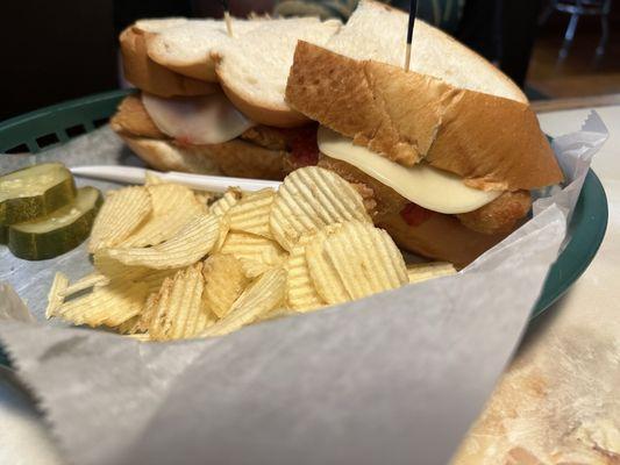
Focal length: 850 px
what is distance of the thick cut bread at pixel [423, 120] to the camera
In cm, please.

35.4

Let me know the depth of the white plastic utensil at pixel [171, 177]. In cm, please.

44.8

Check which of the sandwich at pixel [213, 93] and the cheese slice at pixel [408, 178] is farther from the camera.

sandwich

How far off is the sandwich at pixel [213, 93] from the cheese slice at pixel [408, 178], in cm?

13.0

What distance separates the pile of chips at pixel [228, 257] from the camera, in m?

0.356

